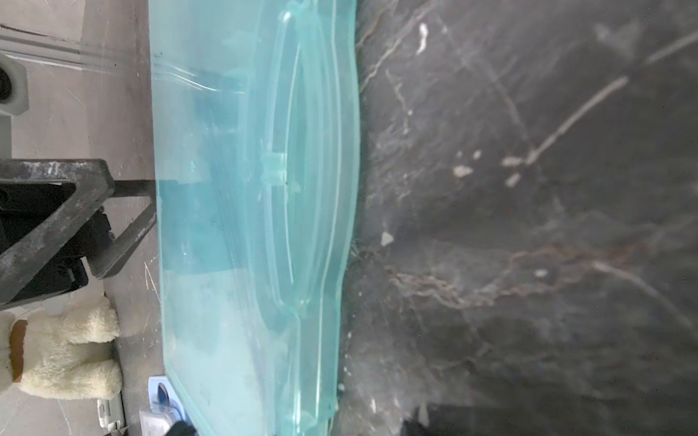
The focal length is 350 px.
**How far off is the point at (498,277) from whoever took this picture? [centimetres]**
8.1

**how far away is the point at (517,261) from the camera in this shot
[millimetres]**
78

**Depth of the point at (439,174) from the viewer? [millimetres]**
90

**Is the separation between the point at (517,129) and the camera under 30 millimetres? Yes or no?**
No

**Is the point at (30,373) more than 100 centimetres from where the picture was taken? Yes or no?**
No

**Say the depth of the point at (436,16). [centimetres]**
8.8

